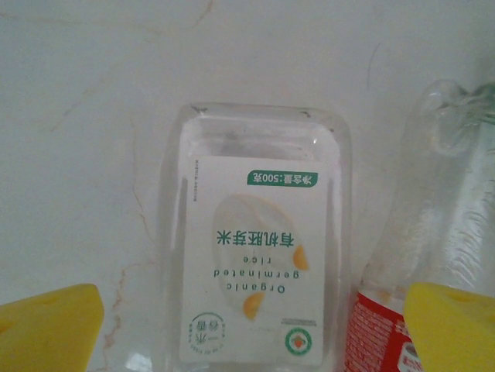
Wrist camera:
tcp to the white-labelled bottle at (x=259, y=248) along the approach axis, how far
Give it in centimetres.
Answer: ~3.6 cm.
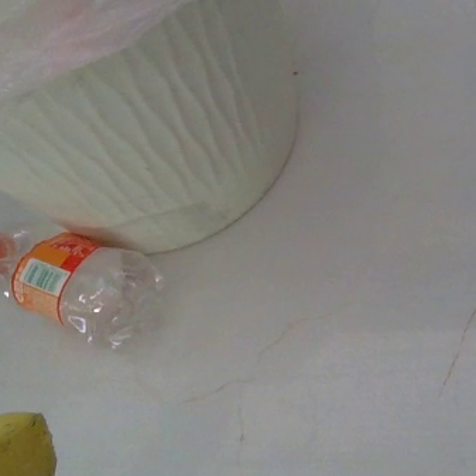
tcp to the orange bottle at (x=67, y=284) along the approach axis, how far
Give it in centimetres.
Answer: ~22.1 cm.
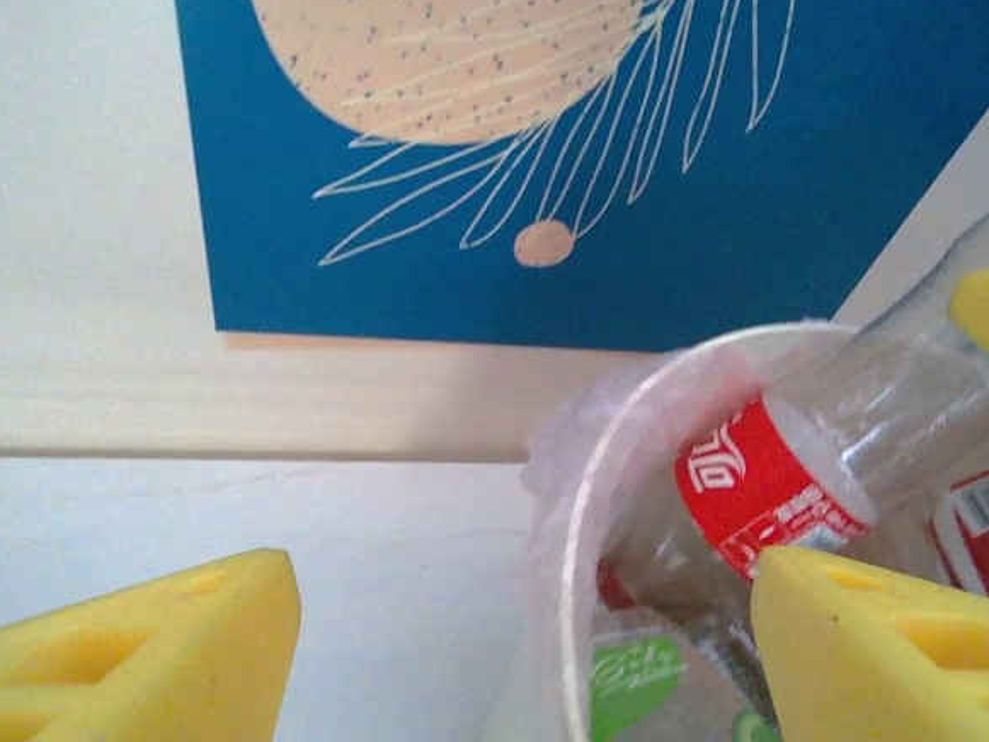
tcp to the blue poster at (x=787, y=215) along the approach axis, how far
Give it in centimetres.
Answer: ~32.8 cm.
